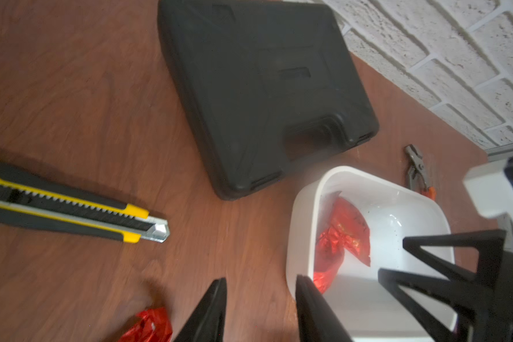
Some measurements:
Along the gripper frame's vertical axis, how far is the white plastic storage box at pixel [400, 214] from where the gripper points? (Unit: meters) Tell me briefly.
It's 0.117 m down in the gripper's frame.
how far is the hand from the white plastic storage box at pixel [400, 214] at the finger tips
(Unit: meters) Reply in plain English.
Distance from the fingertips to the white plastic storage box: 0.327 m.
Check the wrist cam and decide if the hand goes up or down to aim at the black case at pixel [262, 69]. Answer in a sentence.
Judging by the wrist camera, the tool tip reaches alignment with the black case by moving up.
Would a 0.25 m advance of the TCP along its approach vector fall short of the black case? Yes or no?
No
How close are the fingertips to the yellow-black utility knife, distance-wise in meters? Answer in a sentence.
The gap between the jaw tips and the yellow-black utility knife is about 0.192 m.
